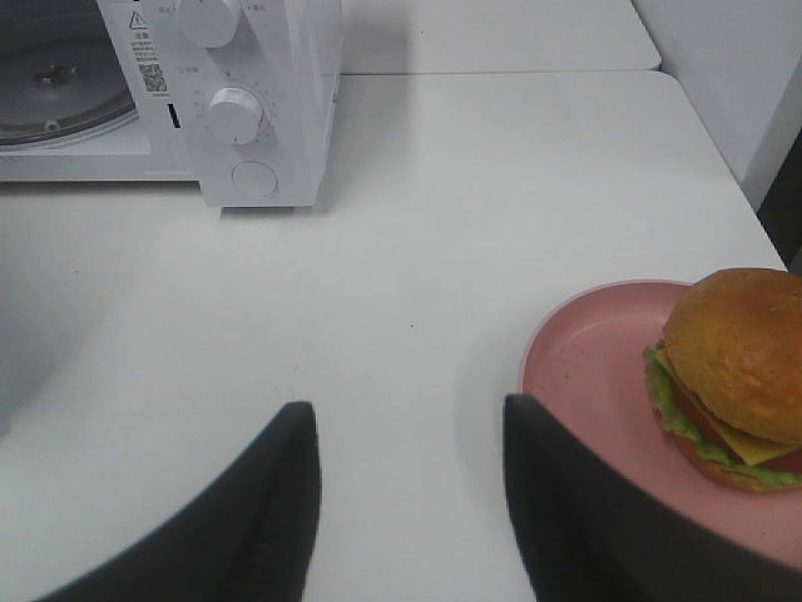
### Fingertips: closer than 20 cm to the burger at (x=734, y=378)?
No.

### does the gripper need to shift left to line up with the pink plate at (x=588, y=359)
No.

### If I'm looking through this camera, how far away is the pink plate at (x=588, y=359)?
Approx. 41.8 cm.

